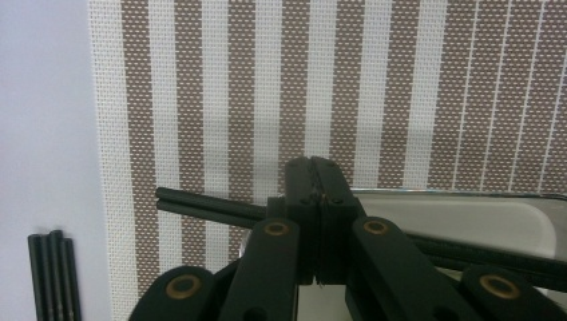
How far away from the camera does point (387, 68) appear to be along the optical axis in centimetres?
12.3

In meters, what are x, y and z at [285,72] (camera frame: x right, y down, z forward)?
(0.001, -0.038, 0.125)

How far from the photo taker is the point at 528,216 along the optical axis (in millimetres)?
130

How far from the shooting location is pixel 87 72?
0.126 m

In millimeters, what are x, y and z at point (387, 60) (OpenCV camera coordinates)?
(44, -42, 123)

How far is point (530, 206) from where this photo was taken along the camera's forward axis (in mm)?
129

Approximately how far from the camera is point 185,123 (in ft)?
0.423

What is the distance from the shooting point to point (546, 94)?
123mm

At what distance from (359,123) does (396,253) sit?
0.076 meters

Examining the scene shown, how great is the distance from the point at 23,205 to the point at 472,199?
0.209 m

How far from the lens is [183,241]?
0.455 ft

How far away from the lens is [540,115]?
12.5 cm

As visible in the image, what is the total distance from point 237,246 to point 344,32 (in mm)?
107

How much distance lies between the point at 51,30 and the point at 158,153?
2.68 inches

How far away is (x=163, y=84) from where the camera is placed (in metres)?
0.126

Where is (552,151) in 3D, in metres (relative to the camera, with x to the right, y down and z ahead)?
(0.118, -0.004, 0.127)

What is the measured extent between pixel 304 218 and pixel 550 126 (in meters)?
0.123

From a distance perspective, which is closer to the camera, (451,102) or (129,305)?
(451,102)

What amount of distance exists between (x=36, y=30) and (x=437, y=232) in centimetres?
19.9
